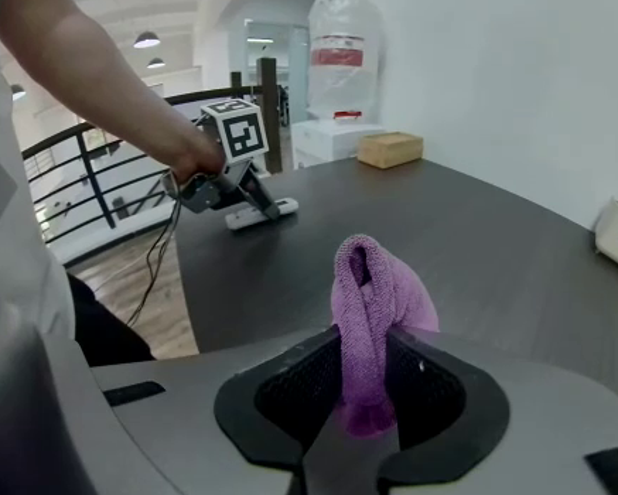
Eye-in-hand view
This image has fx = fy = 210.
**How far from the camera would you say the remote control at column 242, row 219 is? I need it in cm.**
About 38.1 cm.

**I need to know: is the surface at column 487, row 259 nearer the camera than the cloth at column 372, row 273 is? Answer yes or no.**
No.

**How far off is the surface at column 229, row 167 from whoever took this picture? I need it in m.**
About 0.281 m.

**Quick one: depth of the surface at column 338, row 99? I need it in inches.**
About 25.6 in.

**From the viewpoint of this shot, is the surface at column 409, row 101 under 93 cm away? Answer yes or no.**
Yes.

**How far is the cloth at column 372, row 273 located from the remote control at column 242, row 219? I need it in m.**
About 0.321 m.

